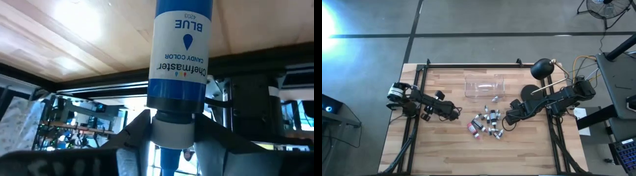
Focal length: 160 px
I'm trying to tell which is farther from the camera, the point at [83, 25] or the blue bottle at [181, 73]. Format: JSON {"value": "point at [83, 25]"}
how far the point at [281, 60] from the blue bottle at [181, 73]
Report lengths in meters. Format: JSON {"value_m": 0.126}
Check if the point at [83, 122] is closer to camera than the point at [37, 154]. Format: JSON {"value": false}
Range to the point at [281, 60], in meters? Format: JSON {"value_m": 0.150}
